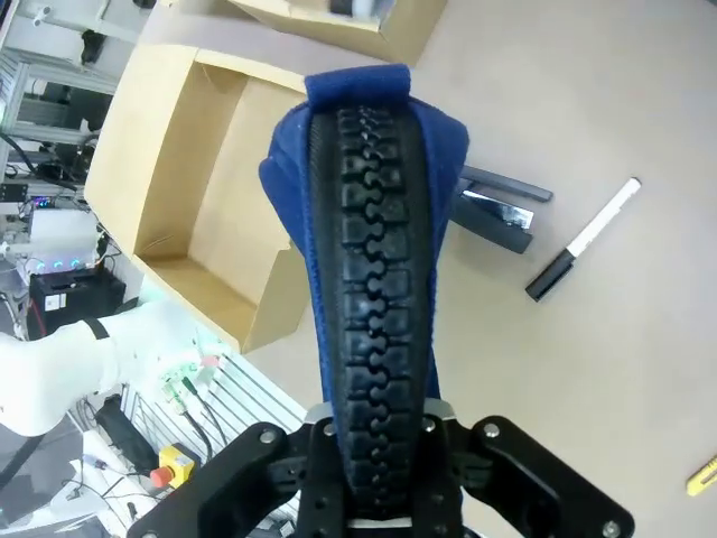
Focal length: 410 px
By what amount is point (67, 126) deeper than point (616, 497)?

57.1 inches

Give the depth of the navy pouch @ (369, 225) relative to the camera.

3.1 inches

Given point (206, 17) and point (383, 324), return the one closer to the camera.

point (383, 324)

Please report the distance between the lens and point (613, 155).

11.1 inches

